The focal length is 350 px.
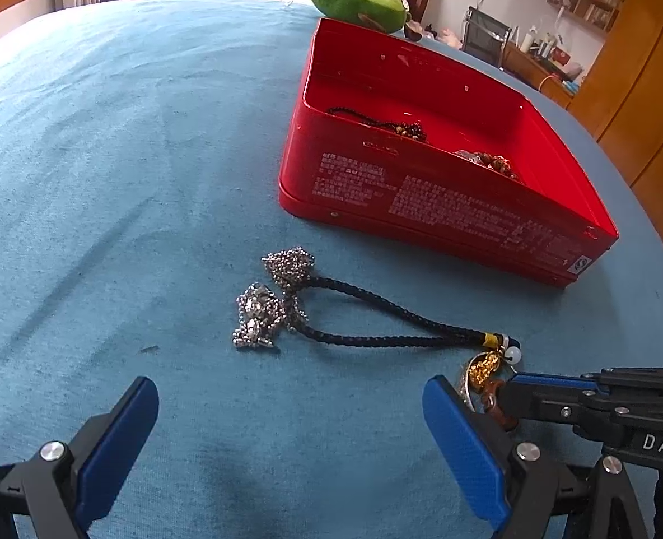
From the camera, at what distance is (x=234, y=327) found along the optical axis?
0.497ft

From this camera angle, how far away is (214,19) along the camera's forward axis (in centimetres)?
40.3

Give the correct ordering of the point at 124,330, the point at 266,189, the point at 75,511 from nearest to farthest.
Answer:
the point at 75,511 < the point at 124,330 < the point at 266,189

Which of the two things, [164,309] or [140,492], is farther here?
[164,309]

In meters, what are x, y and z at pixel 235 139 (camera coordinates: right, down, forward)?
(-0.066, -0.093, 0.226)

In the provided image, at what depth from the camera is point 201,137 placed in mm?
219

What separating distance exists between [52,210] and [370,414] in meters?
0.21

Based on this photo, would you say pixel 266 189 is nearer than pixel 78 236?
No

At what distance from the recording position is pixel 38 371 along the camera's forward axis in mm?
108

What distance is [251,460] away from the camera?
120 mm

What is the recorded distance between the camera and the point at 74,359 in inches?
4.64

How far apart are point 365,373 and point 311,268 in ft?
0.19

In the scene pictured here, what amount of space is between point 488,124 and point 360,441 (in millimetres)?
379

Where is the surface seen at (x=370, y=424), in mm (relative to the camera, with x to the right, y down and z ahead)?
(19, 69, 144)

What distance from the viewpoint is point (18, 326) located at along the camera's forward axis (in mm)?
114

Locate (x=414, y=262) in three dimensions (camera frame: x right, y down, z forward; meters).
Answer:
(0.051, -0.005, 0.205)

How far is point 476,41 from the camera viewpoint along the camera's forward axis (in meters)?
1.92

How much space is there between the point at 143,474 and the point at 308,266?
12.4 cm

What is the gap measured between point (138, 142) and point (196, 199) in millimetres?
76

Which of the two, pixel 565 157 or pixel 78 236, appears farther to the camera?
pixel 565 157

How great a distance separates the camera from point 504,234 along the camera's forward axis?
20.0 centimetres

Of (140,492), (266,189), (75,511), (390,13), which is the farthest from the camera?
(390,13)

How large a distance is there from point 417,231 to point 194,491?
0.587 feet
